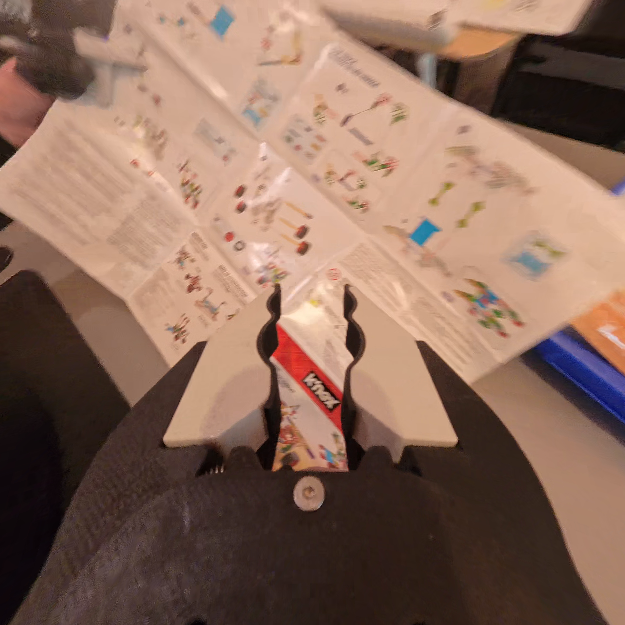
How far from the camera would you say pixel (75, 42) is? Answer: 278 mm
Work out how far pixel (457, 48) is from the camera's viewpoint. Answer: 253 mm
Now find how far pixel (75, 42) is from pixel (567, 493). Answer: 648 mm
Camera-to-pixel (94, 294) range? Answer: 405 mm
